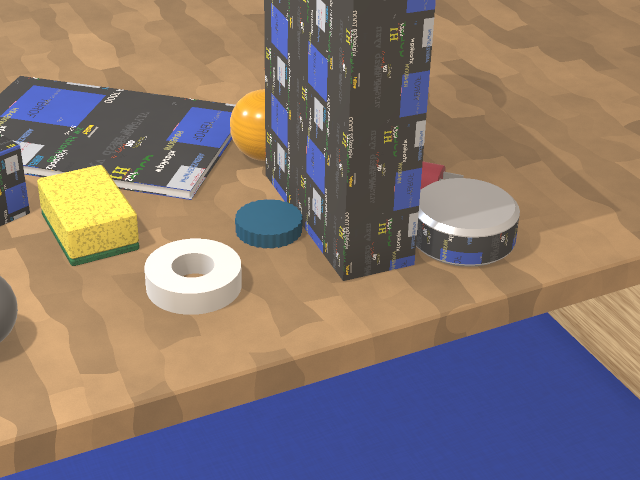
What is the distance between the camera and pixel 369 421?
178.0 centimetres

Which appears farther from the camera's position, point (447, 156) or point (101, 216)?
point (447, 156)

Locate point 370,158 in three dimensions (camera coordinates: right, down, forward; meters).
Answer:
(0.036, -0.058, 0.803)

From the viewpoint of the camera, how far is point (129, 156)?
3.247ft

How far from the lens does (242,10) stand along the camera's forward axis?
4.265ft

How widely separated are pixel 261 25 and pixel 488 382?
0.842m

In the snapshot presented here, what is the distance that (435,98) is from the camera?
3.671ft

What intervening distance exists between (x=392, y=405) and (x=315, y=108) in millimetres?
1050

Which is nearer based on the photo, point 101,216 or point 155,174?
point 101,216

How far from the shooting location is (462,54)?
120.9cm

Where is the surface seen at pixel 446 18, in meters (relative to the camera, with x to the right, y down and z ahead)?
(0.146, -0.255, 1.292)

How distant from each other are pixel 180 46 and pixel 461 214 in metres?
0.468

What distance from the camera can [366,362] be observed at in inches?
31.99

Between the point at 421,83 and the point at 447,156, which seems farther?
the point at 447,156

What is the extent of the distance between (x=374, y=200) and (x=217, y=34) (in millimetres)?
486

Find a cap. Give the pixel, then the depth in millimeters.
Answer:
(268, 223), 897 millimeters

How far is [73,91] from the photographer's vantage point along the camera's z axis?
1.095 metres

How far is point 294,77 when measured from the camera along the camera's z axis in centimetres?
86.5
